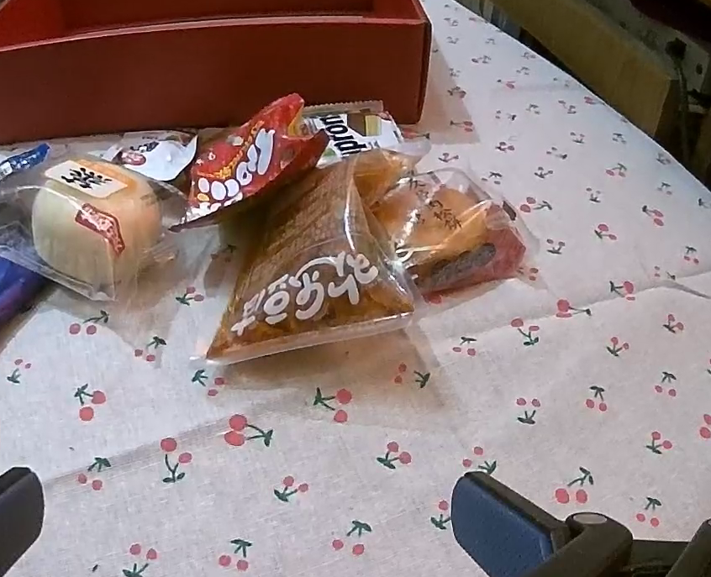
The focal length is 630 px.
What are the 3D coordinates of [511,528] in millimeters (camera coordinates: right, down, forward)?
(29, 42, 105)

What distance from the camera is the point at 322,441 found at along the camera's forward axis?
0.751ft

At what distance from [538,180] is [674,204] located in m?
0.091

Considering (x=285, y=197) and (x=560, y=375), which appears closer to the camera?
(x=560, y=375)

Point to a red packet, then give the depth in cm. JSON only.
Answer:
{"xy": [255, 164], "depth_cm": 28.7}

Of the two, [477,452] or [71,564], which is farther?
[477,452]

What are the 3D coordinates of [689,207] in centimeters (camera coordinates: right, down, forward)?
(20.9, -5.2, 34.9)

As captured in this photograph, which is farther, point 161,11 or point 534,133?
point 161,11

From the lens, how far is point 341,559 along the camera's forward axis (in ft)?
0.648

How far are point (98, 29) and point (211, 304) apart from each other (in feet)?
1.119

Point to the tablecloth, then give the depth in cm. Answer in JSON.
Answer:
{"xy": [578, 336], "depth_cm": 27.1}

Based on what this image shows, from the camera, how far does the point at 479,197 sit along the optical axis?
0.285 m

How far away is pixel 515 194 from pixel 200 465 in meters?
0.223

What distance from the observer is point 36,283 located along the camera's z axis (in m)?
0.265

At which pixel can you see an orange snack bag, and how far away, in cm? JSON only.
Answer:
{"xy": [309, 277], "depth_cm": 23.0}

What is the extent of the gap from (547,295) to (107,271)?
197mm

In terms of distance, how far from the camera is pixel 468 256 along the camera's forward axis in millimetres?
277

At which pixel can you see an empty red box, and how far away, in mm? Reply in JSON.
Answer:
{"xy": [192, 80], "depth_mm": 342}

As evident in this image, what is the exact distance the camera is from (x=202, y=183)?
0.294 meters

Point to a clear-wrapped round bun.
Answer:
(91,231)

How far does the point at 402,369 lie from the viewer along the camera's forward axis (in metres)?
0.253

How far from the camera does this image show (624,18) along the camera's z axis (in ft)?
1.485
